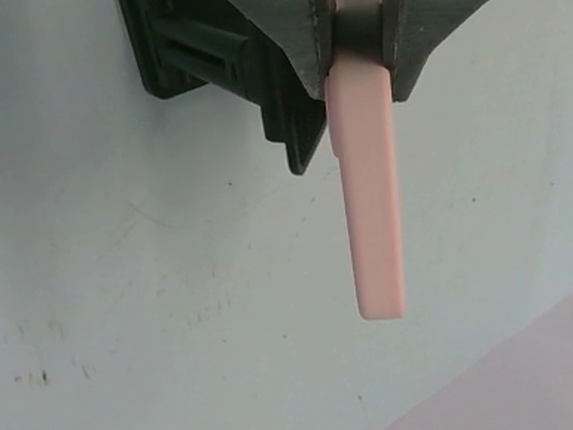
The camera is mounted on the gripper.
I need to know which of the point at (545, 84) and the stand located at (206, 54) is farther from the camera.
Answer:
the point at (545, 84)
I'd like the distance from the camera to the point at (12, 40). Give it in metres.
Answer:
0.258 m
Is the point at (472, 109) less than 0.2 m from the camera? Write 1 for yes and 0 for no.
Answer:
0
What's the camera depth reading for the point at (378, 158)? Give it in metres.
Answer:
0.121 m
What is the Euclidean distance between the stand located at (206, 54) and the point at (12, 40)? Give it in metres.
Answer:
0.088 m
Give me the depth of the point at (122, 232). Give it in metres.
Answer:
0.330 m
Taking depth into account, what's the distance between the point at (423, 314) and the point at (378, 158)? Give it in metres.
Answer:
0.466 m
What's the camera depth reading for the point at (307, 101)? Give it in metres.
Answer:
0.205 m
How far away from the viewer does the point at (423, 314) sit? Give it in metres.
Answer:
0.561 m
